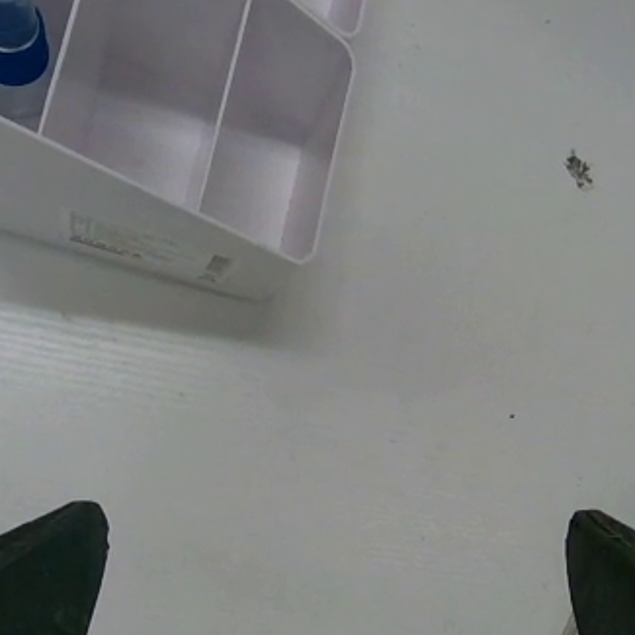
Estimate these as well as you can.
Query: Does reaching the white box at (133, 227) mean moving the hand left or right? Tell me briefly.
Result: Pretty sure it's left.
Query: Is the blue-capped tube at (2, 32) still farther away than 10 cm along the line the tool tip is pointing?
Result: Yes
Query: To center the gripper on the blue-capped tube at (2, 32), go left or right? Tell me briefly.
Result: Left, no doubt.
